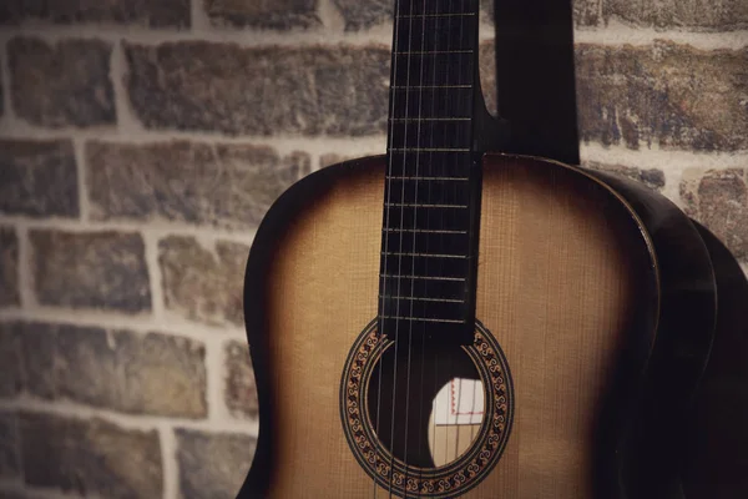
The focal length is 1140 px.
the guitar sound hole @ [425, 406] aperture needed:
9cm
sensor-to-fret wire @ [423, 255] distance:
74cm
d(the guitar sound hole @ [425, 406], the fret wire @ [423, 255]):
11cm
